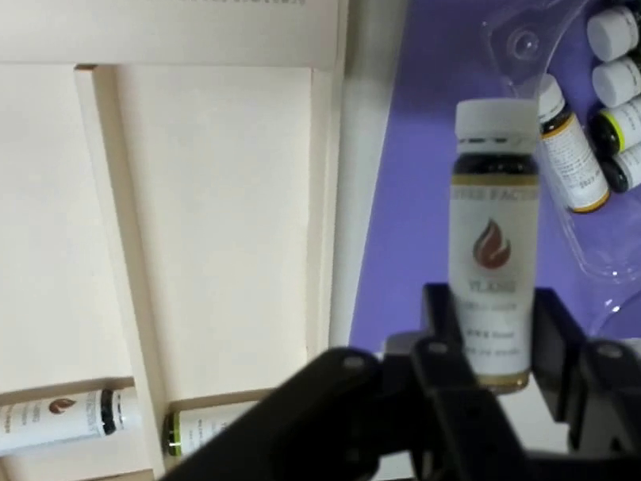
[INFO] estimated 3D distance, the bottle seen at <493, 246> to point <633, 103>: 17 centimetres
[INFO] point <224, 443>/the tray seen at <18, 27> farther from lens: the tray seen at <18, 27>
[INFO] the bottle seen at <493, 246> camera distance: 16 centimetres
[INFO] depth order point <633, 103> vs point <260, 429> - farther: point <633, 103>
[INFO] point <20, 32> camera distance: 21 centimetres
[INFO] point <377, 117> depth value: 28 centimetres
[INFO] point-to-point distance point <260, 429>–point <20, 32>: 17 centimetres
